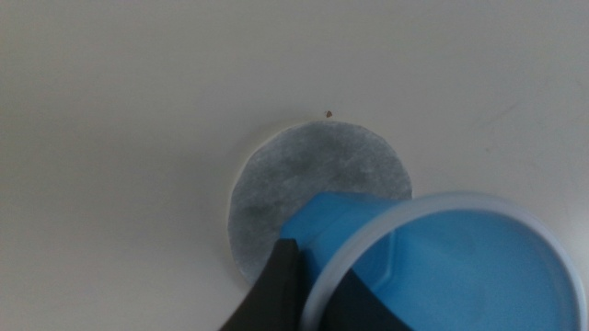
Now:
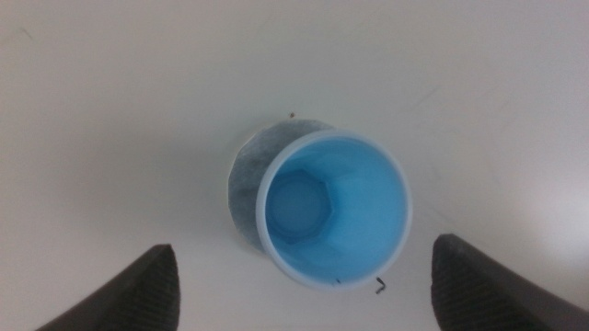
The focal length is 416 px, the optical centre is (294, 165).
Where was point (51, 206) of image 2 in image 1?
out of view
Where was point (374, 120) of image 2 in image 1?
[437, 134]
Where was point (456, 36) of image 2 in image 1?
[553, 41]
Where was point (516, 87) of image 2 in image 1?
out of view
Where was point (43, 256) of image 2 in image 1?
out of view
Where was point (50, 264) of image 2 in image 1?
out of view
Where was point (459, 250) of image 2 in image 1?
on the gripper
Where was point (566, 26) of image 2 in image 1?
out of view
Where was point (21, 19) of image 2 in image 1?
out of view
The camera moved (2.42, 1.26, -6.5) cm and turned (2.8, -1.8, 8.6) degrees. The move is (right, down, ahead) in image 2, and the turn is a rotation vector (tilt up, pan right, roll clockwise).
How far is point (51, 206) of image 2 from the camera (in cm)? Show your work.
In image 1: out of view, so can't triangulate
Estimated depth ≈ 23.7 cm
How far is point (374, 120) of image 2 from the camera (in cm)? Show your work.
In image 1: (437, 134)
Lens distortion: small
With the camera's turn undone = (437, 134) rotated by (-2.8, 1.8, -8.6) degrees = (446, 132)
Disparity in x = 446 − 374 = 72 px
Pixels from centre = 446 − 294 = 152 px
Depth = (focal length × move right − pixels from centre × move ahead) ÷ disparity = (416 × 2.42 − 152 × (-6.5)) ÷ 72 = (1006.72 − (-988)) ÷ 72 = 1994.72 ÷ 72 = 27.7 cm
